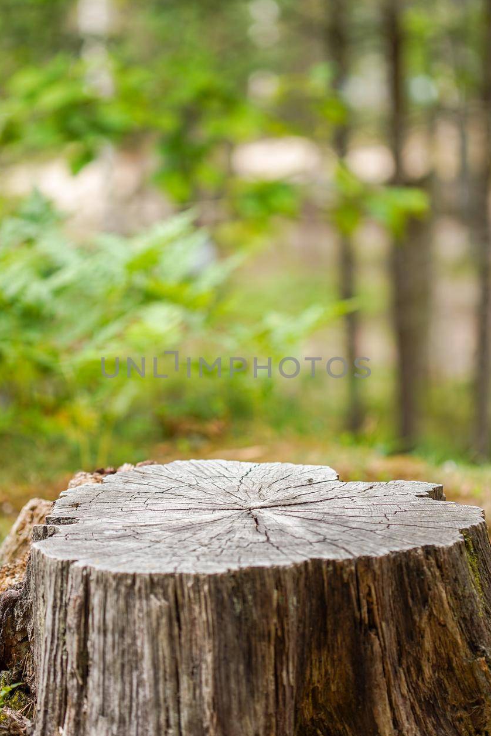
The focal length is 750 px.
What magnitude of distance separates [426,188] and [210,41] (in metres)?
3.74

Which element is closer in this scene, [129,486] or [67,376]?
[129,486]

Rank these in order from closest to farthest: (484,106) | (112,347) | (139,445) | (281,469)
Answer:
(281,469) → (112,347) → (139,445) → (484,106)

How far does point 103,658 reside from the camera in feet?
6.10

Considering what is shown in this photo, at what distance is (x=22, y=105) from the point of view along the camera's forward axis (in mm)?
5749

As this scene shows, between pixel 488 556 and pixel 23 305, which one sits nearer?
pixel 488 556

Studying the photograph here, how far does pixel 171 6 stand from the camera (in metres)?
9.02

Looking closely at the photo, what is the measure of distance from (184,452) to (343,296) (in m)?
6.27

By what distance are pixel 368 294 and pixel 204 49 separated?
683 centimetres

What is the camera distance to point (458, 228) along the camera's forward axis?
66.5ft

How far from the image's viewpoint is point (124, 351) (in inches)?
169

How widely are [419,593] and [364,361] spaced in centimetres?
726

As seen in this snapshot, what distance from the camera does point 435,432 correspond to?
44.7ft

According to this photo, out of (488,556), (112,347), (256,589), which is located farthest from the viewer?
(112,347)

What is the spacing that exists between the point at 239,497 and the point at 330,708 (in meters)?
0.69

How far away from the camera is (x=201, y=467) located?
2.78m

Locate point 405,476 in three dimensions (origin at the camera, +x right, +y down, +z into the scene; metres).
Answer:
(0.92, 0.63, 4.37)

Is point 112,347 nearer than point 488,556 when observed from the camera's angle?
No

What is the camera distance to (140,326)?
13.8 ft

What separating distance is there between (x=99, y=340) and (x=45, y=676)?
249cm

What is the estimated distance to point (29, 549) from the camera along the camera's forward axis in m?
2.57

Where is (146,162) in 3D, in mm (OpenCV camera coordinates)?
(-2290, -4734, 17303)

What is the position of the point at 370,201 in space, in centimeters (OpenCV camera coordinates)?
(104, -139, 631)
